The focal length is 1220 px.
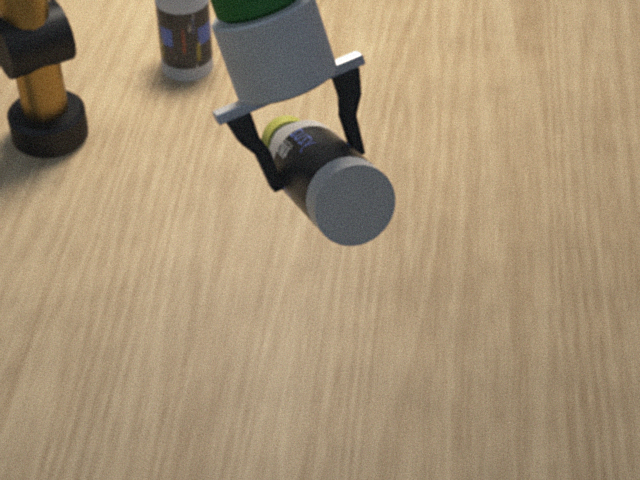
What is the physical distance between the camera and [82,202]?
3.707 feet

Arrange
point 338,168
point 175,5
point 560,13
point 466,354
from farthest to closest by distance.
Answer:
point 560,13, point 175,5, point 466,354, point 338,168

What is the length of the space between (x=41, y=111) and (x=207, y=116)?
0.545 feet

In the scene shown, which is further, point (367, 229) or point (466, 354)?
point (466, 354)

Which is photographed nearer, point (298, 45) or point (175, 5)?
point (298, 45)

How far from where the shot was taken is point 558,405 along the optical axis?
37.69 inches

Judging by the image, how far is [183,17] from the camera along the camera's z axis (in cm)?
121.2

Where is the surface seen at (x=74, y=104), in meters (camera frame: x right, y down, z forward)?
(-0.237, -0.131, 1.180)

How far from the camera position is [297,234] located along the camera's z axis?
1099mm

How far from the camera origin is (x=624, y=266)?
106.9cm

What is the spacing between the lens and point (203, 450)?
0.926 meters

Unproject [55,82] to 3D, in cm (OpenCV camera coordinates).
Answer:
(-24.6, -14.7, 113.9)

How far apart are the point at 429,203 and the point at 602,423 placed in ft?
0.919

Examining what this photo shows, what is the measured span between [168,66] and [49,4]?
176mm

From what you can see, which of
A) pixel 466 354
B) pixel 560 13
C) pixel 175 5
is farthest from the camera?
pixel 560 13

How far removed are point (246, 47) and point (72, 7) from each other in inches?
31.00

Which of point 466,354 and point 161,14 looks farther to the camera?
point 161,14

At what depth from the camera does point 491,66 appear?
1.285 meters

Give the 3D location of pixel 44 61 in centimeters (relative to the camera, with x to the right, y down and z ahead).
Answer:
(-25.0, -16.2, 111.0)

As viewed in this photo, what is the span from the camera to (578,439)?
93.4cm

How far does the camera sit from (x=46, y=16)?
1.100m

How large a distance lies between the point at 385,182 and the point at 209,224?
0.490 metres

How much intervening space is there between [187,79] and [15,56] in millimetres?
220
